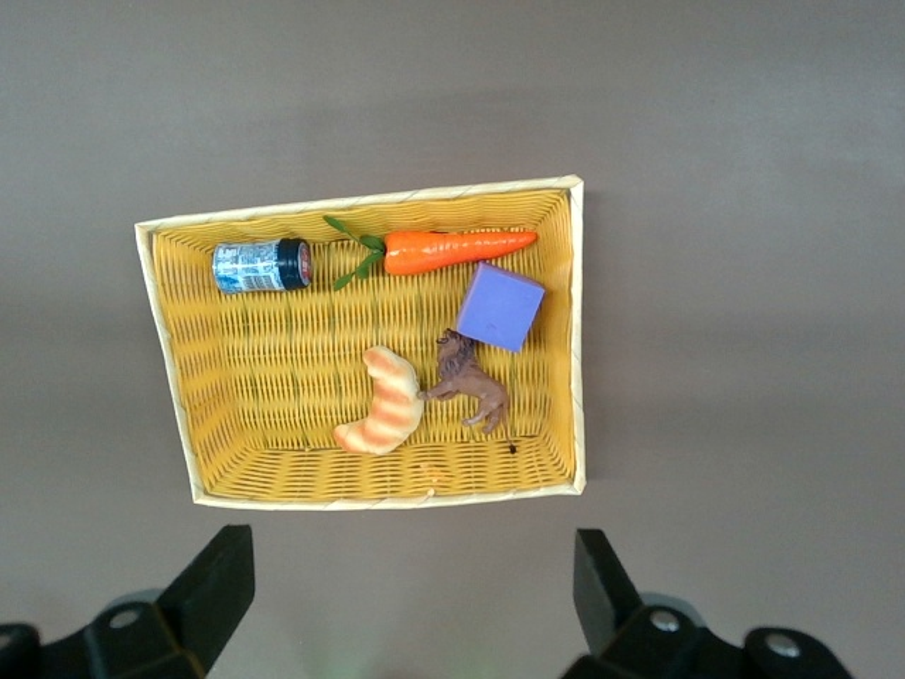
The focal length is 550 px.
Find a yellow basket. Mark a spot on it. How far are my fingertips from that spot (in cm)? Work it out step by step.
Where the fingertips would meet: at (419, 541), depth ≈ 16.4 cm
Yellow basket: at (366, 205), depth ≈ 46.0 cm
Ahead = object depth - fingertip depth = 46.0 - 16.4 = 29.6 cm
Right of the fingertips ≈ -6.4 cm
Down from the fingertips ≈ -17.4 cm
Distance = sqrt(ahead^2 + right^2 + down^2) = sqrt(29.6^2 + (-6.4)^2 + (-17.4)^2) = 34.9 cm
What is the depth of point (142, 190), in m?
0.533
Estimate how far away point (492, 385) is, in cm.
53.2
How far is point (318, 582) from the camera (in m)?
0.621
